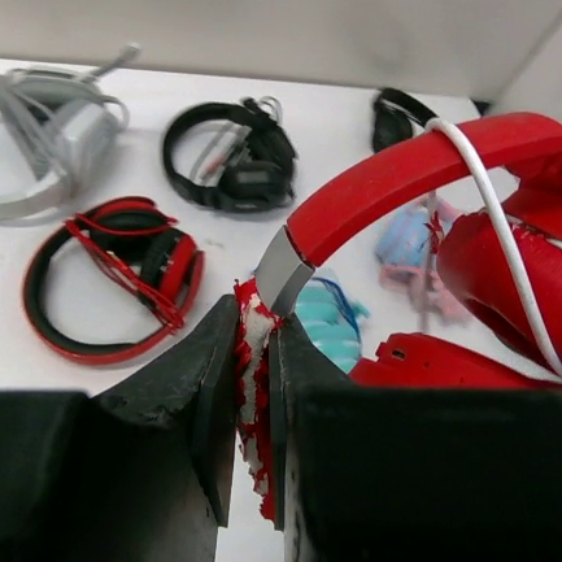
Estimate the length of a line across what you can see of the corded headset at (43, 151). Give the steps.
Physical size ≈ 16.5 cm
Edge pixels: (26, 69), (55, 207)
Apparent size = √((55 − 26)² + (207 − 69)²) = 141 px
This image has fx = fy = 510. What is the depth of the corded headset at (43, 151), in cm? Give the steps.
Distance from the camera = focal length × physical size ÷ apparent size = 510 × 16.5 ÷ 141 = 59.7 cm
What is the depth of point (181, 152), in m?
0.693
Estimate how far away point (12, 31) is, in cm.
66.7
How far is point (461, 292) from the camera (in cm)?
13.9
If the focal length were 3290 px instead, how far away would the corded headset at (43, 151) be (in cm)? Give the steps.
Distance from the camera = focal length × physical size ÷ apparent size = 3290 × 16.5 ÷ 141 = 385.0 cm
